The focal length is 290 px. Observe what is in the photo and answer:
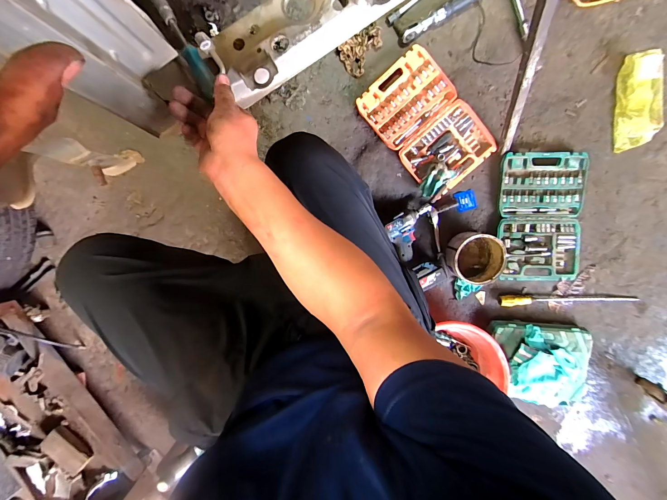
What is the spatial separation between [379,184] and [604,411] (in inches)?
43.05

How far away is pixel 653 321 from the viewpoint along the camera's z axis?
0.99 meters

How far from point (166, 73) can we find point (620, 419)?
1607 mm

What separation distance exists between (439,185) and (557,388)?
731 mm

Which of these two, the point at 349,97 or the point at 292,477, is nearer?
the point at 292,477

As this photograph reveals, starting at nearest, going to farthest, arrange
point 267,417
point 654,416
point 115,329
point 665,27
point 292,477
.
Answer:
point 292,477, point 267,417, point 115,329, point 665,27, point 654,416

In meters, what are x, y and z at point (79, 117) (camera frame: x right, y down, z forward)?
(-0.852, -0.443, 0.987)

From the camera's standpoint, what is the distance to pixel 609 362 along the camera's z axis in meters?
1.01

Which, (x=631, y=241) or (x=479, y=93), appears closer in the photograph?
(x=479, y=93)

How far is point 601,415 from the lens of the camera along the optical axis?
1.01 meters

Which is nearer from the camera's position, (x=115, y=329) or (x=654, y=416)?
(x=115, y=329)

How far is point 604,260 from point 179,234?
4.551 feet

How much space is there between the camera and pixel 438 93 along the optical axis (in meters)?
0.87

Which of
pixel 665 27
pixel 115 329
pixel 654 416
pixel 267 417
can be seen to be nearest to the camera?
pixel 267 417

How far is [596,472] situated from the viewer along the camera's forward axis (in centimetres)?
104.6

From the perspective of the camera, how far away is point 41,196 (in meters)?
0.97

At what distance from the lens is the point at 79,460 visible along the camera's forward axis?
985 mm

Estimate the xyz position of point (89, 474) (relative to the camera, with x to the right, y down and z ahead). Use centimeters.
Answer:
(-82.9, 76.2, 99.8)

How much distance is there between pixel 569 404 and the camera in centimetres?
99.5

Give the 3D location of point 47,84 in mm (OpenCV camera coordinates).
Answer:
(-127, -73, 130)

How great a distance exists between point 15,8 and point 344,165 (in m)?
0.42

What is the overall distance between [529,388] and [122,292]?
1.11 metres

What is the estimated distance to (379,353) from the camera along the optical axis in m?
0.30
